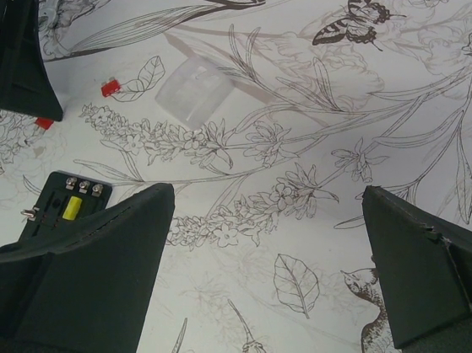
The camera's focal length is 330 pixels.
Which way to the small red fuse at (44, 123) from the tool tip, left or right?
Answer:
Left.
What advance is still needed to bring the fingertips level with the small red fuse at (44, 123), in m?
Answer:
~0.165 m.
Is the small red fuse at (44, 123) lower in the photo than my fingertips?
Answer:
No.
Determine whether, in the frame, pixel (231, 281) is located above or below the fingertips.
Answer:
Below.
